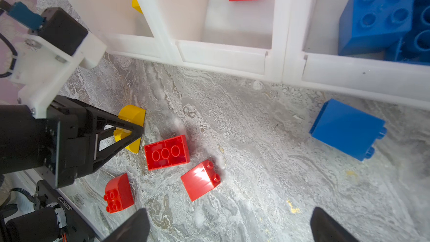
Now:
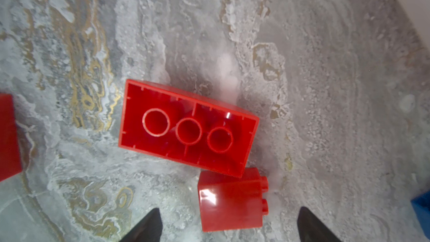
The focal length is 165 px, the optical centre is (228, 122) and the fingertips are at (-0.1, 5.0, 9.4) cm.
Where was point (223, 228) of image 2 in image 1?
[198, 197]
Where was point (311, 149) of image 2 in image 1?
[227, 136]
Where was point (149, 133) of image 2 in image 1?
[155, 161]
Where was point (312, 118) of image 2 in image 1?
[218, 121]
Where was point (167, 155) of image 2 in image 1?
[161, 166]
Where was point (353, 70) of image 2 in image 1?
[222, 90]
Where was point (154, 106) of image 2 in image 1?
[153, 150]
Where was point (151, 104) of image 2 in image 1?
[152, 150]
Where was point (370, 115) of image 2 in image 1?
[243, 102]
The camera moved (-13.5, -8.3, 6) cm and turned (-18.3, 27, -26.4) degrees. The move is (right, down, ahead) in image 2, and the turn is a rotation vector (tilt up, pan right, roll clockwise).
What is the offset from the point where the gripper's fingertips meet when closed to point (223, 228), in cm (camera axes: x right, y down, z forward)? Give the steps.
In image 1: (198, 197)
Lens distortion: small
Corrected for the turn = (198, 197) rotated by (18.3, -27, 26.4) degrees = (85, 108)
Shift in x = 85 - 223 = -138 px
Pixels from centre = 85 - 228 = -143 px
Depth = (focal length × move right - pixels from centre × move ahead) / shift = (165 × (-13.5) - (-143) × 6) / (-138) = (-2227.5 - (-858)) / (-138) = -1369.5 / (-138) = 9.9 cm
Right of the camera ≈ -0.3 cm
Down from the camera ≈ 5.9 cm
Offset = (right, down, depth) - fingertips = (-0.3, 5.9, 9.9) - (-0.1, 5.0, 9.4) = (-0.2, 0.9, 0.5) cm
Would closing now pinch that exact spot? maybe
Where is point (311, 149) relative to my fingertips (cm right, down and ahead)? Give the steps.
In image 1: (227, 136)
Lens distortion: small
Corrected for the turn = (227, 136) rotated by (18.3, -27, 26.4) degrees = (150, 59)
Shift in x = 150 - 311 = -161 px
Pixels from centre = 150 - 228 = -78 px
Depth = (focal length × move right - pixels from centre × move ahead) / shift = (165 × (-13.5) - (-78) × 6) / (-161) = (-2227.5 - (-468)) / (-161) = -1759.5 / (-161) = 10.9 cm
Right of the camera = (x - centre x) × depth / focal length = (311 - 228) × 10.9 / 165 = 5.5 cm
Down from the camera = (y - centre y) × depth / focal length = (149 - 122) × 10.9 / 165 = 1.8 cm
Offset = (right, down, depth) - fingertips = (5.5, 1.8, 10.9) - (-0.1, 5.0, 9.4) = (5.6, -3.2, 1.5) cm
Would closing now pinch that exact spot? no
